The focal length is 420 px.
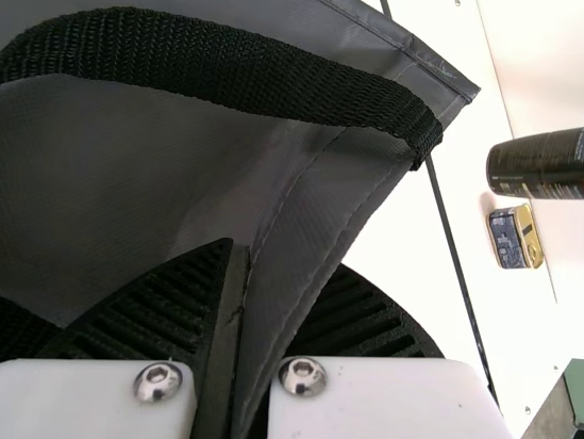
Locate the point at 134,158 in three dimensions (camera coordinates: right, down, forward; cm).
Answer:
(-8.3, -3.2, 21.5)

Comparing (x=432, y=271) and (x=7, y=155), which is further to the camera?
(x=432, y=271)

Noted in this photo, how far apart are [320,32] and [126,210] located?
0.155 meters

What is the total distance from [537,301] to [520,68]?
0.400 meters

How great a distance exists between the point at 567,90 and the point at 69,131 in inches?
29.23

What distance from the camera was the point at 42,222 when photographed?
0.191 metres

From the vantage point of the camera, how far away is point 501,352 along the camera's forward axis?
0.616 meters

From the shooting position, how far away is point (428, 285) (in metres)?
0.525

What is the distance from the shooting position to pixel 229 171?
0.233 meters

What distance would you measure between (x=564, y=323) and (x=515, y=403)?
238 mm

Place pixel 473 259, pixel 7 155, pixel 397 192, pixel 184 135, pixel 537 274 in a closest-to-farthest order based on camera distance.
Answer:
pixel 7 155 → pixel 184 135 → pixel 397 192 → pixel 473 259 → pixel 537 274

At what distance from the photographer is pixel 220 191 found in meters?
0.231

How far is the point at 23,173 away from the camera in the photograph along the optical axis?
0.192 m

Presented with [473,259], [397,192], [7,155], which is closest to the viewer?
[7,155]

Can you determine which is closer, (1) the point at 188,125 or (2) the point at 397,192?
(1) the point at 188,125

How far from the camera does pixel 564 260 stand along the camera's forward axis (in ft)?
2.432

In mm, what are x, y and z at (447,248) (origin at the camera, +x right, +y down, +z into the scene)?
(210, 40, 564)

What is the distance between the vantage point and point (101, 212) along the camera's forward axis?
20.5cm

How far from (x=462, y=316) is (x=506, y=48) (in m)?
0.477

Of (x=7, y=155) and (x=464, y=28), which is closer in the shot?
(x=7, y=155)

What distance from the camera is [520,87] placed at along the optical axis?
0.718 m

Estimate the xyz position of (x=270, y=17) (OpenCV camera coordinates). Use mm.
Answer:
(-13, -124, 253)

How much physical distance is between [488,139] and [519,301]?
0.269m
